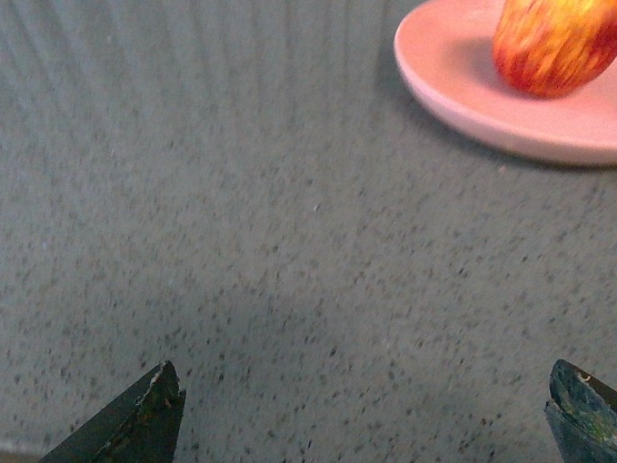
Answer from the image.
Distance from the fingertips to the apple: 23 centimeters.
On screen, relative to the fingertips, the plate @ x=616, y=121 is higher.
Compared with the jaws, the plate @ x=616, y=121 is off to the right.
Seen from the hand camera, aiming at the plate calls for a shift up.
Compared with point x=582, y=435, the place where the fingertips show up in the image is higher.
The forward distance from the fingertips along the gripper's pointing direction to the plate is 19 centimeters.
